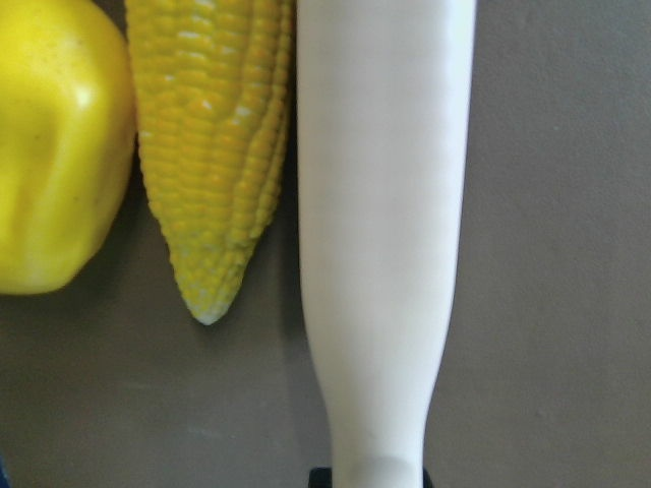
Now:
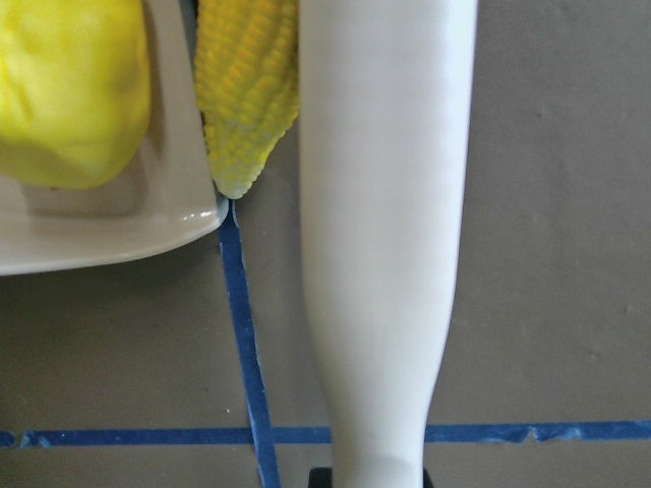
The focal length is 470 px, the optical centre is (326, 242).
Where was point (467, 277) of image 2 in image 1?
[210, 386]
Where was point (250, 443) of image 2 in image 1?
out of view
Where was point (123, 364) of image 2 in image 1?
out of view
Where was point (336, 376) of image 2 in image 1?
moved
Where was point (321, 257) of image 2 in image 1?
moved
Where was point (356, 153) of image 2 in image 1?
moved
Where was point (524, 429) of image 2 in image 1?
out of view
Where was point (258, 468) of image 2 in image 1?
out of view
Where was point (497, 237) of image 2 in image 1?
[236, 347]
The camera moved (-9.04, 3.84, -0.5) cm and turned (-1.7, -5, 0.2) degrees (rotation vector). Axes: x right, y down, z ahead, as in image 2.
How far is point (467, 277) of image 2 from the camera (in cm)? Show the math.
In image 1: (210, 386)
Lens distortion: small
Without the rotation = (210, 386) rotated by (1.7, 5, -0.2) degrees = (254, 369)
Parallax in x = 254 - 467 = -213 px
Pixels from centre = 254 - 326 = -72 px
Depth = (focal length × move right - pixels from centre × move ahead) / parallax = (470 × (-9.04) - (-72) × (-0.5)) / (-213) = (-4248.8 - 36) / (-213) = -4284.8 / (-213) = 20.1 cm
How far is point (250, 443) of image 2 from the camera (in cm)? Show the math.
In image 1: out of view, so can't triangulate
Estimated depth ≈ 23.9 cm
